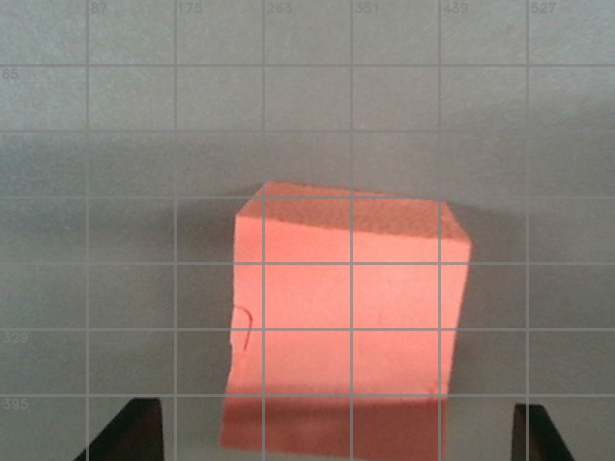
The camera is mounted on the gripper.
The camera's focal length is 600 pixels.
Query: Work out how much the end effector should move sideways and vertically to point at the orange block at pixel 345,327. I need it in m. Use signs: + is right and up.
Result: (0.003, 0.033)
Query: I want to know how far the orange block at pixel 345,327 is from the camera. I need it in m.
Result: 0.154
